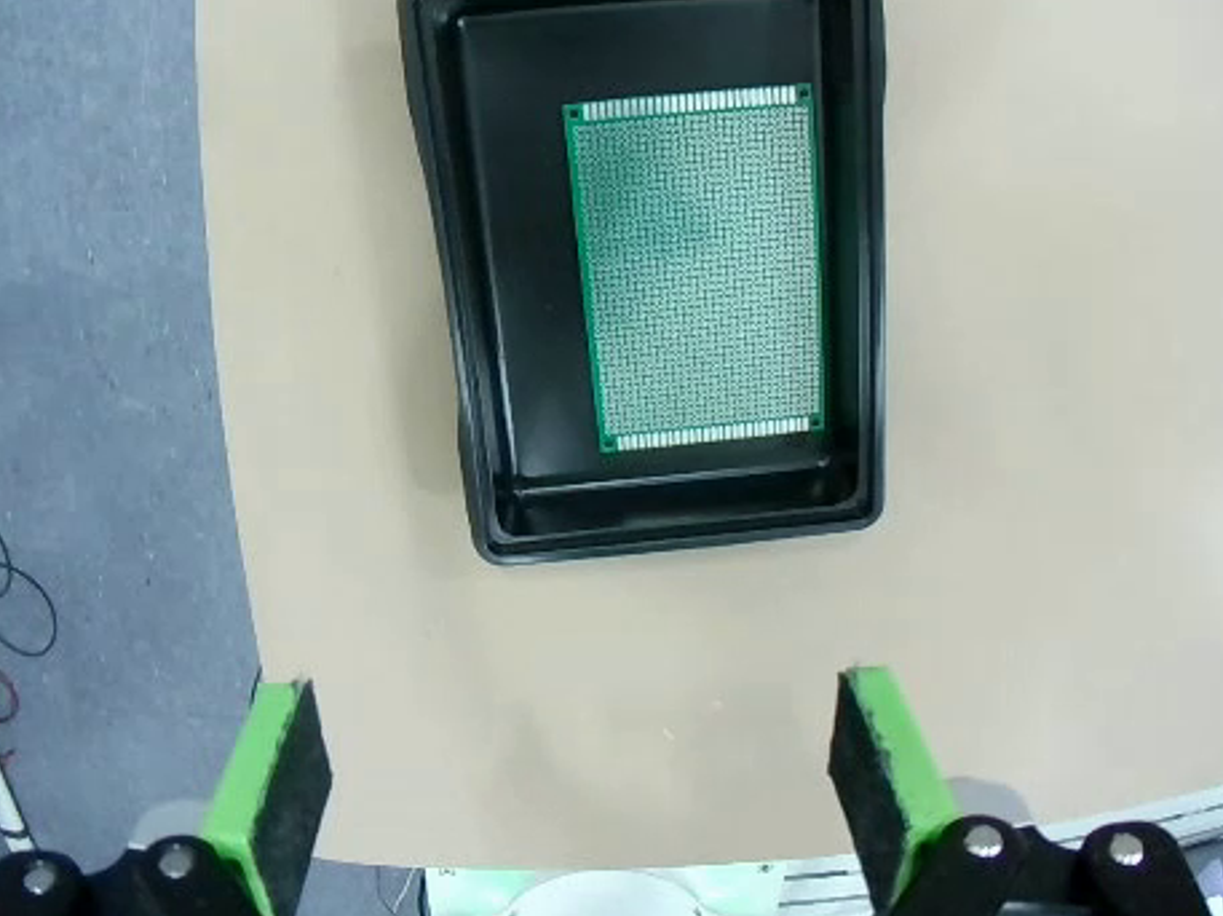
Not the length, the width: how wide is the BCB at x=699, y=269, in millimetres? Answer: 79 millimetres
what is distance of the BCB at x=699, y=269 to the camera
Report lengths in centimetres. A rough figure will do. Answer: 31 centimetres
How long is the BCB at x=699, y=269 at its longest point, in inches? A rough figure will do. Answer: 5 inches
